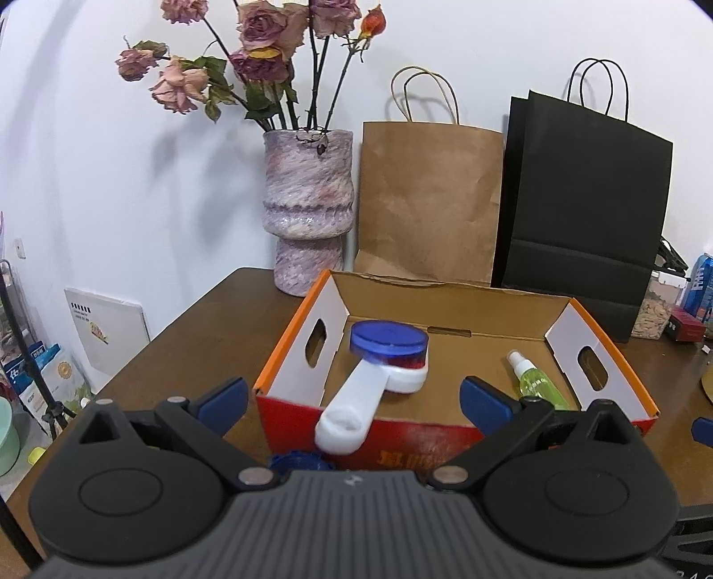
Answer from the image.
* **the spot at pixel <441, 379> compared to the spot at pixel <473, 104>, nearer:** spot at pixel <441, 379>
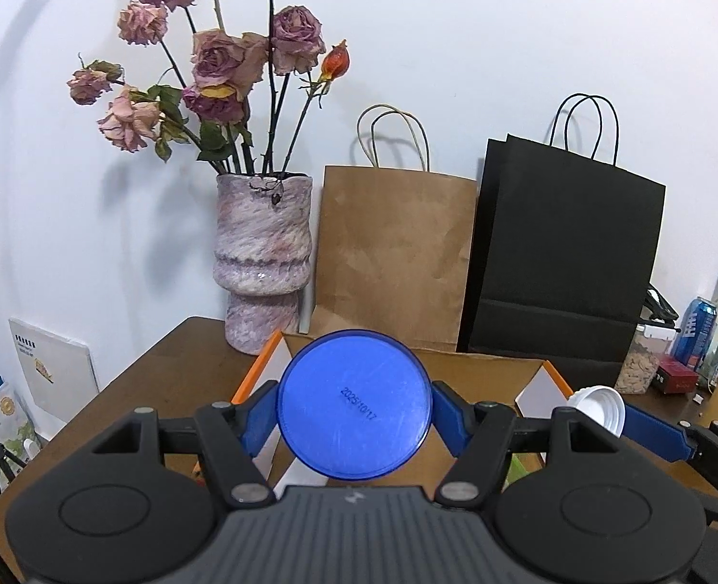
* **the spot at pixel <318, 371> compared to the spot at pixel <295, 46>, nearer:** spot at pixel <318, 371>
